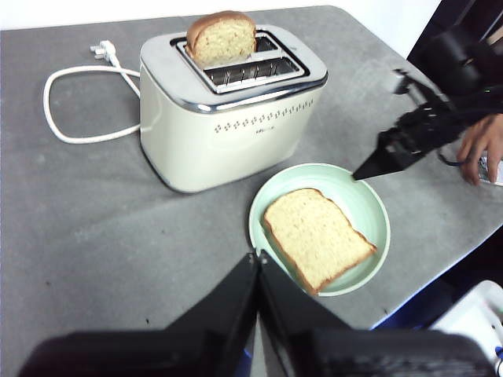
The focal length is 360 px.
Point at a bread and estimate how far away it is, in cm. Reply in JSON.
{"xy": [317, 239], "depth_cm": 51.4}
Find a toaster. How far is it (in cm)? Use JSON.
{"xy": [217, 125], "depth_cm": 42.8}
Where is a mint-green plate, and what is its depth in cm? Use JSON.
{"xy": [355, 198], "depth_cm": 58.0}
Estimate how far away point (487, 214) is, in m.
0.683
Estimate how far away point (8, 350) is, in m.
0.368
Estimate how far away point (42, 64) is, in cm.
64.2
